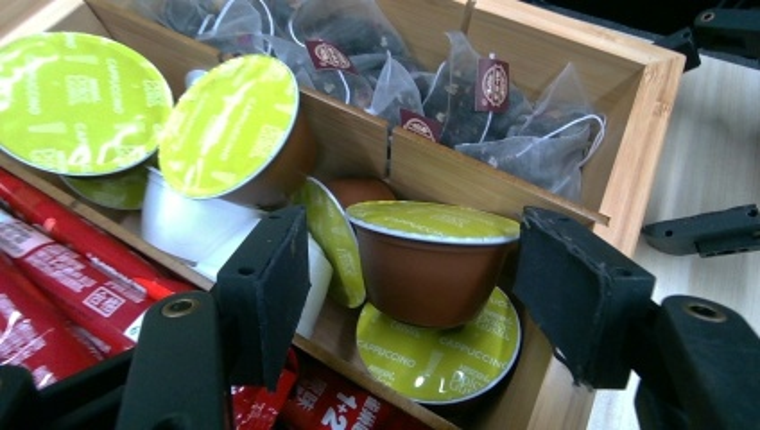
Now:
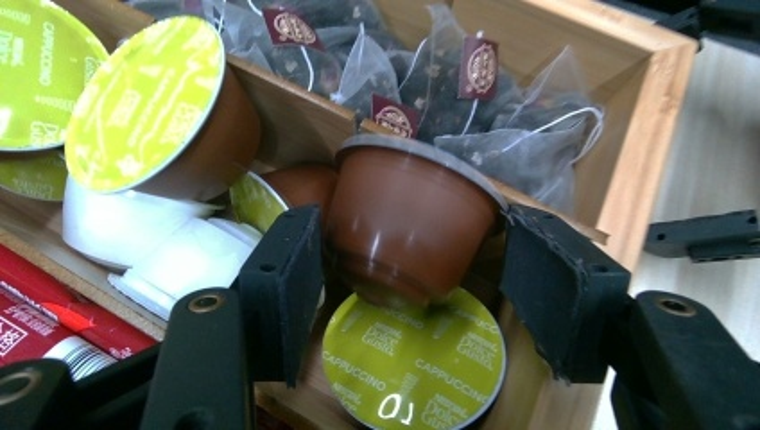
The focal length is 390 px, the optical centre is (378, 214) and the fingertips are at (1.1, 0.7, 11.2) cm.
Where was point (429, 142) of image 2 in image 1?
[451, 149]
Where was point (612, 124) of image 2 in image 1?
[613, 128]
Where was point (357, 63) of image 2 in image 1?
[386, 84]
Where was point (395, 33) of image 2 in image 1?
[416, 58]
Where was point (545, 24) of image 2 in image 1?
[548, 44]
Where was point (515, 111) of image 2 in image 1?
[526, 122]
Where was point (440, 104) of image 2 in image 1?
[459, 117]
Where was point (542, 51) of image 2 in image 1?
[547, 68]
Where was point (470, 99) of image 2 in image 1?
[486, 111]
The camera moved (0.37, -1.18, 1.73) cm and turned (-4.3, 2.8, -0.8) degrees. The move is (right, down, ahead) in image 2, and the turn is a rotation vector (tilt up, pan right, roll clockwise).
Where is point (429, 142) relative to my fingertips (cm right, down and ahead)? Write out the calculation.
In image 1: (451, 149)
Lens distortion: small
With the camera's turn undone = (451, 149) rotated by (4.3, -2.8, 0.8) degrees = (434, 120)
Disparity in y = 120 - 142 = -22 px
Pixels from centre = 120 - 214 = -94 px
Depth = (focal length * move down - pixels from centre * move ahead) / disparity = (390 * (-1.18) - (-94) * 1.73) / (-22) = (-460.2 - (-162.62)) / (-22) = -297.58 / (-22) = 13.5 cm
Right of the camera = (x - centre x) * depth / focal length = (429 - 378) * 13.5 / 390 = 1.8 cm
Down from the camera = (y - centre y) * depth / focal length = (142 - 214) * 13.5 / 390 = -2.5 cm
Offset = (right, down, depth) - fingertips = (1.8, -2.5, 13.5) - (1.1, 0.7, 11.2) = (0.7, -3.2, 2.3) cm
If I closed now, would that point be between the fingertips? no
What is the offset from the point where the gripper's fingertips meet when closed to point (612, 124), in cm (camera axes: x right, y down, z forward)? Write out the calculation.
In image 1: (613, 128)
Lens distortion: small
With the camera's turn undone = (613, 128) rotated by (4.3, -2.8, 0.8) degrees = (593, 103)
Disparity in y = 103 - 124 = -21 px
Pixels from centre = 103 - 214 = -111 px
Depth = (focal length * move down - pixels from centre * move ahead) / disparity = (390 * (-1.18) - (-111) * 1.73) / (-21) = (-460.2 - (-192.03)) / (-21) = -268.17 / (-21) = 12.8 cm
Right of the camera = (x - centre x) * depth / focal length = (612 - 378) * 12.8 / 390 = 7.7 cm
Down from the camera = (y - centre y) * depth / focal length = (124 - 214) * 12.8 / 390 = -3.0 cm
Offset = (right, down, depth) - fingertips = (7.7, -3.0, 12.8) - (1.1, 0.7, 11.2) = (6.6, -3.7, 1.6) cm
If I closed now, would that point be between the fingertips? no
